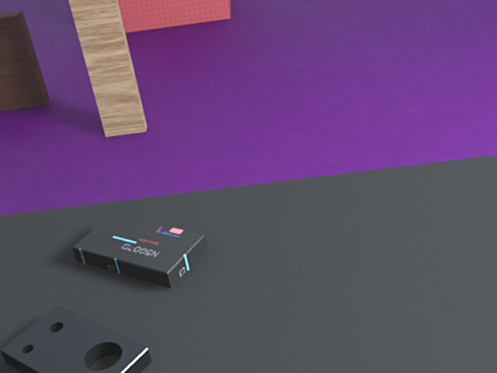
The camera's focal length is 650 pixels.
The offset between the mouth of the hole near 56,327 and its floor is 0.6 cm.
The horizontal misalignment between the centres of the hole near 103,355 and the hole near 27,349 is 5.6 cm.
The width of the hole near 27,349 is 0.8 cm.
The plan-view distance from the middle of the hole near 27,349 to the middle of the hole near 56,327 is 2.4 cm.
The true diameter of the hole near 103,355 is 2.5 cm.
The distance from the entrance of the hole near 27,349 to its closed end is 0.5 cm.
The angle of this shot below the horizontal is 31 deg.
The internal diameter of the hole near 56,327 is 1.0 cm.
